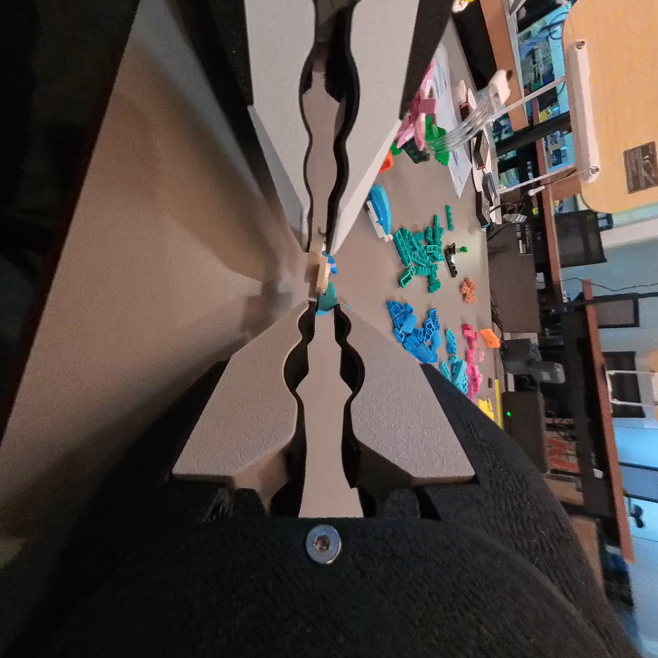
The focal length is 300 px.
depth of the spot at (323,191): 199 mm
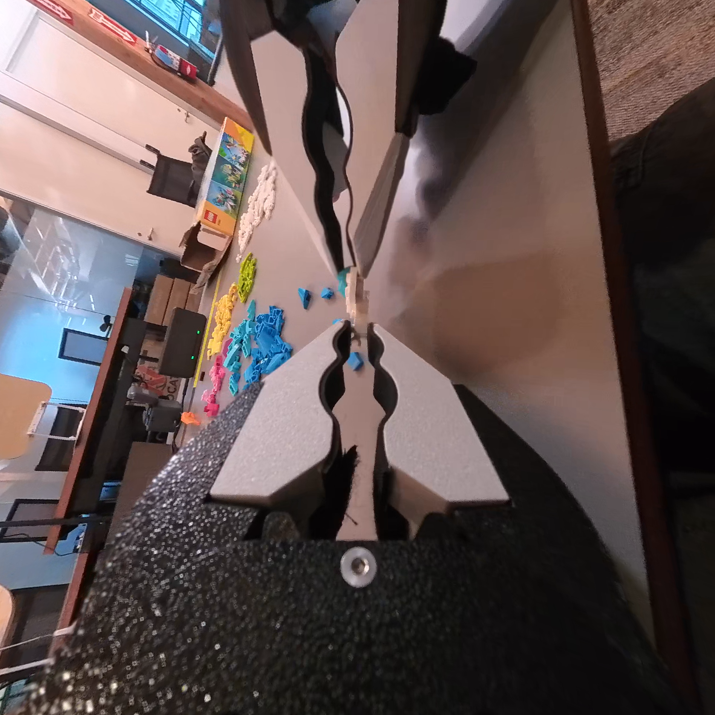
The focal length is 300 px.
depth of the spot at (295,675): 39 mm
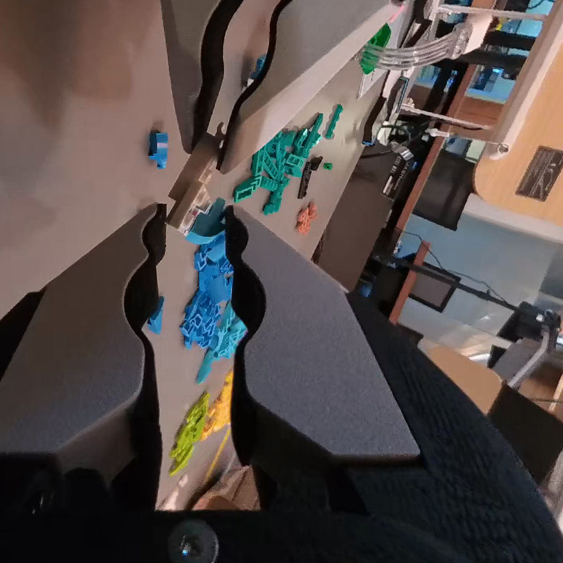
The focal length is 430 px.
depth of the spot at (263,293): 97 mm
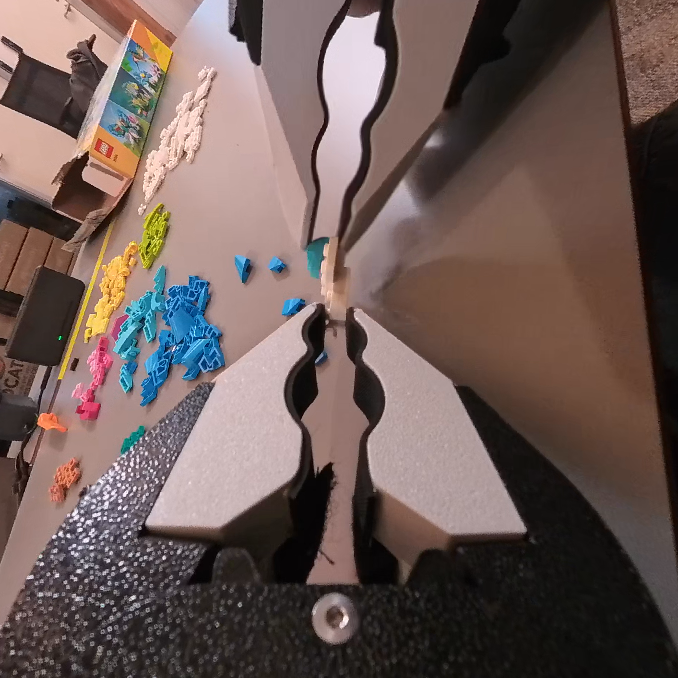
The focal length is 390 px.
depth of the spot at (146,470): 72 mm
